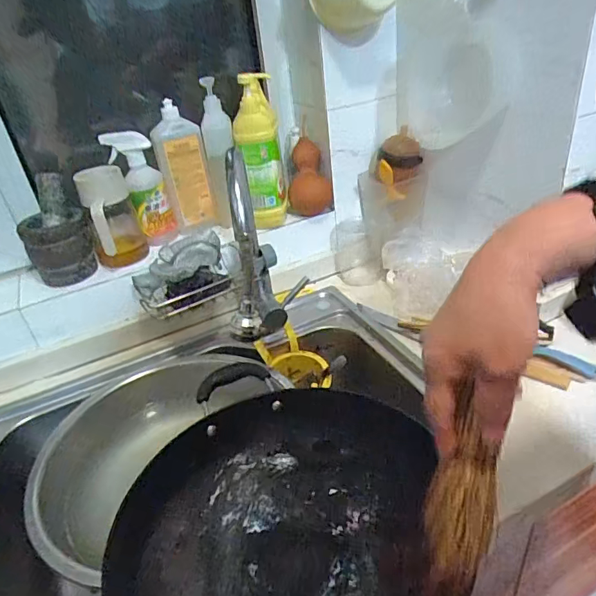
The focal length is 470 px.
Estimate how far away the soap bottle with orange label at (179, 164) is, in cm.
90.3
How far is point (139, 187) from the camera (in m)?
0.847
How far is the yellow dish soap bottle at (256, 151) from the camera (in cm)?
86.3
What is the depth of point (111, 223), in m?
0.790
